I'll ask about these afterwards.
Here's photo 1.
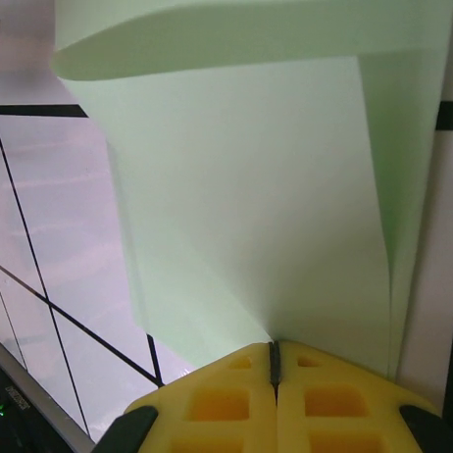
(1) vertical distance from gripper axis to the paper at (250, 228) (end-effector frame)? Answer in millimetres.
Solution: 32 millimetres up
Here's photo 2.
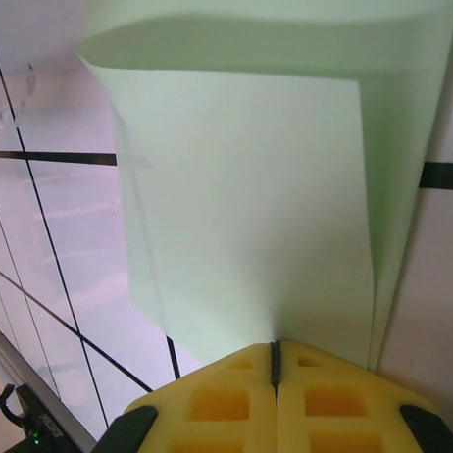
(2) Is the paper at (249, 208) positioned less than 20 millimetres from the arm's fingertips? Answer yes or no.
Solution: no
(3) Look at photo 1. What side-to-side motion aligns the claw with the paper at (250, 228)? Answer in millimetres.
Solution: 6 millimetres to the left
